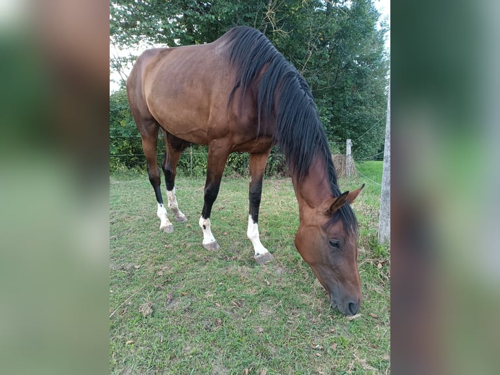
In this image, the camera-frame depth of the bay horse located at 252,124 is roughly 1.94 m.
